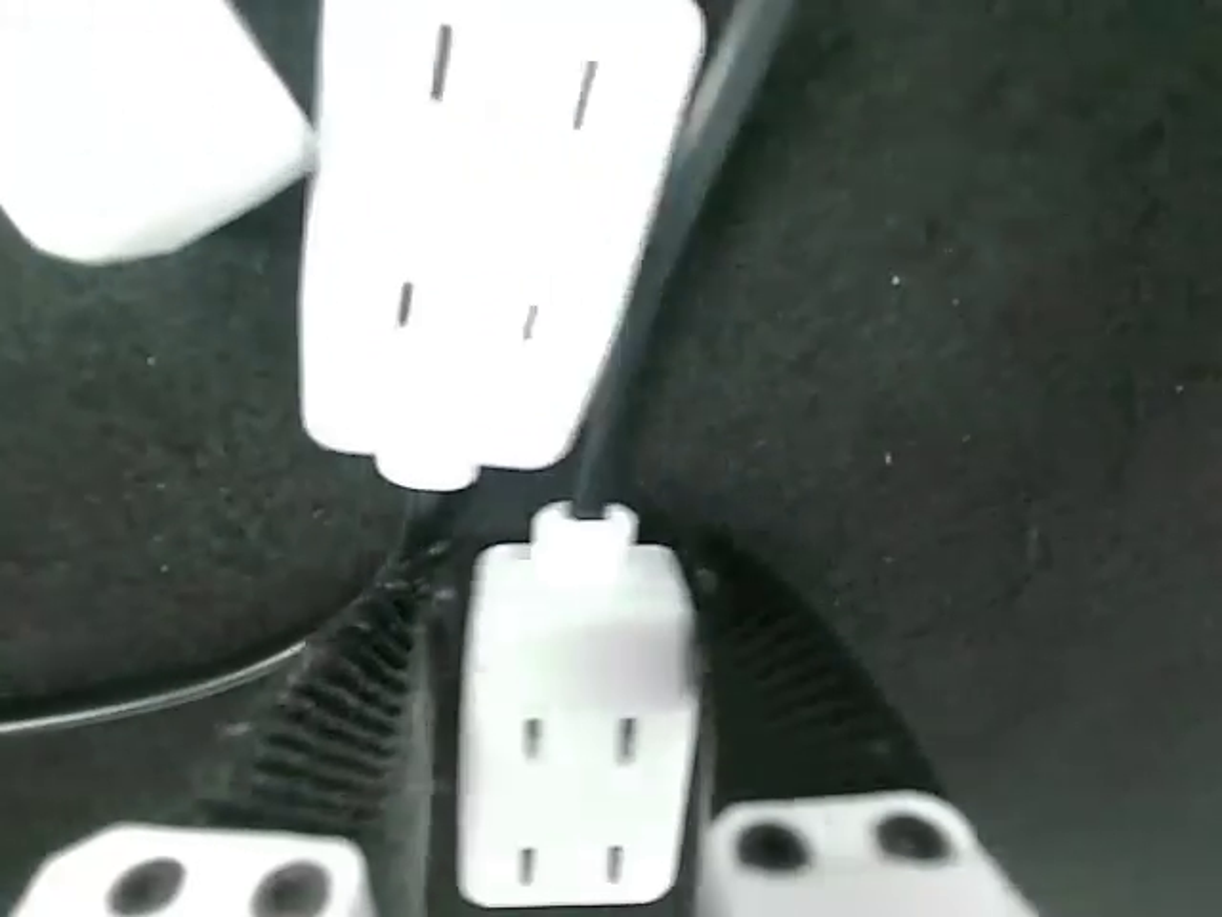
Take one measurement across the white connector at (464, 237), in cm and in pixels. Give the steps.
Real size ≈ 3.4 cm
Endpoints: (308, 225), (639, 251)
Size in pixels = √((639 - 308)² + (251 - 225)²) = 332 px
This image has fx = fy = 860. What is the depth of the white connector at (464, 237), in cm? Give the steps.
Depth = focal length × real size / size in pixels = 860 × 3.4 / 332 = 8.8 cm
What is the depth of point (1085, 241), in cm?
11.2
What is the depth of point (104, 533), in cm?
11.0
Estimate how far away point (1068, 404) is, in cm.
12.3
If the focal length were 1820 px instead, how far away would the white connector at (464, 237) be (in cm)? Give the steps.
Depth = focal length × real size / size in pixels = 1820 × 3.4 / 332 = 18.6 cm
